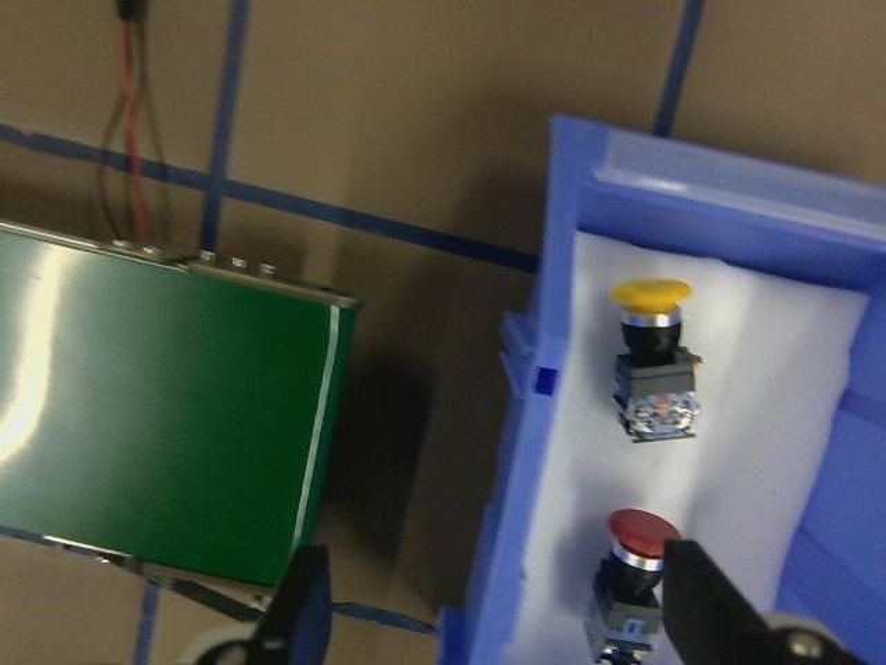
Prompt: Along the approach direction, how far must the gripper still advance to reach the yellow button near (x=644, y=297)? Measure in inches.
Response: 7 in.

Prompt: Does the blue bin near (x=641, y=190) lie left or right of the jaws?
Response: Right.

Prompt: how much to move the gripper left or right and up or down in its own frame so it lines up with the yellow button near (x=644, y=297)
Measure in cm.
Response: 9 cm right, then 6 cm up.

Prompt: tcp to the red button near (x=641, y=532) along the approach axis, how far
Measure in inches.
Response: 7 in.

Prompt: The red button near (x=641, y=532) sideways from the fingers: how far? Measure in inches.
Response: 4 in right.

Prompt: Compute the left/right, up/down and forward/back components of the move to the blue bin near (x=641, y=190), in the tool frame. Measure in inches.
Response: 3 in right, then 4 in up, then 6 in forward.

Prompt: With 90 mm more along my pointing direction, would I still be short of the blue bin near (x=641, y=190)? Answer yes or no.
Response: Yes.

